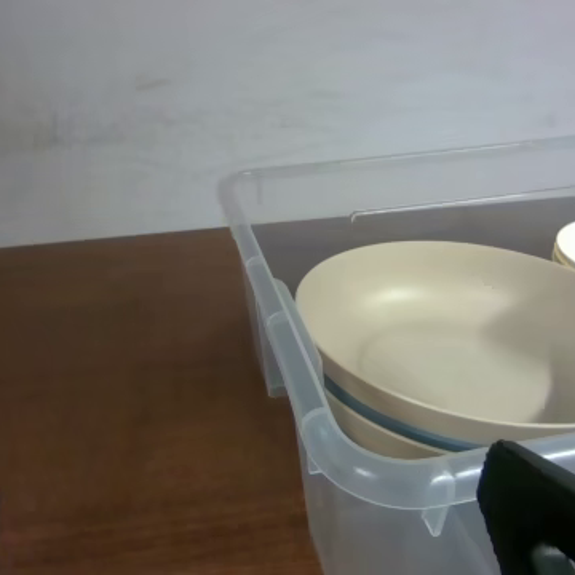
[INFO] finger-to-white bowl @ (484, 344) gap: 12 inches
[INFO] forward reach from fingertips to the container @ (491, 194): 13 inches
